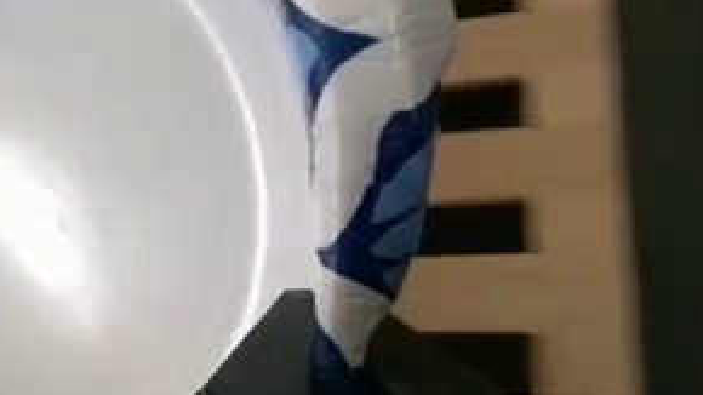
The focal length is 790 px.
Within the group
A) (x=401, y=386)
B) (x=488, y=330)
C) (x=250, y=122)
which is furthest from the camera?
(x=488, y=330)

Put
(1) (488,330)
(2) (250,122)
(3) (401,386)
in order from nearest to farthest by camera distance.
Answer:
(3) (401,386), (2) (250,122), (1) (488,330)

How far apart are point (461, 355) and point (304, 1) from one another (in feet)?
0.303

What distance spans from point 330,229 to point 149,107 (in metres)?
0.069

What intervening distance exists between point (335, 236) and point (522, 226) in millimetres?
84

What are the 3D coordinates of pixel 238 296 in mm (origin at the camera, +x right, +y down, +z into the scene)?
(-20, 17, 135)

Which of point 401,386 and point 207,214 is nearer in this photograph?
point 401,386

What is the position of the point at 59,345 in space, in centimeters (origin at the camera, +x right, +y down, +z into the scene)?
(-5.9, 3.0, 15.2)

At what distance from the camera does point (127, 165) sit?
0.142 meters

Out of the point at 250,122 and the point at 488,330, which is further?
the point at 488,330

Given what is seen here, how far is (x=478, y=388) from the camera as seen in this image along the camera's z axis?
0.254 feet

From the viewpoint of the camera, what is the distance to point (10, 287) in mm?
155

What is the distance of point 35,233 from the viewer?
0.153 meters

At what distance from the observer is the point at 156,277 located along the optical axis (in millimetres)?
143

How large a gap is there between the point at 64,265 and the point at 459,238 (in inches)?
3.14

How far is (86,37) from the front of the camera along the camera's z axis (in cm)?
13.9

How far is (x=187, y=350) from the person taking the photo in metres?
0.140

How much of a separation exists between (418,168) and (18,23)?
99mm

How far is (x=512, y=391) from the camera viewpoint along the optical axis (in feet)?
0.490

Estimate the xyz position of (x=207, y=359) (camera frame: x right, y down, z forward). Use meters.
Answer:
(-0.026, 0.029, 0.139)

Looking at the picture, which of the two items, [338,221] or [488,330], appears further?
[488,330]

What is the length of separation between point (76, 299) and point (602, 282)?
0.099 metres

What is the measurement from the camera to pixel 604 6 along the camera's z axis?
165 mm
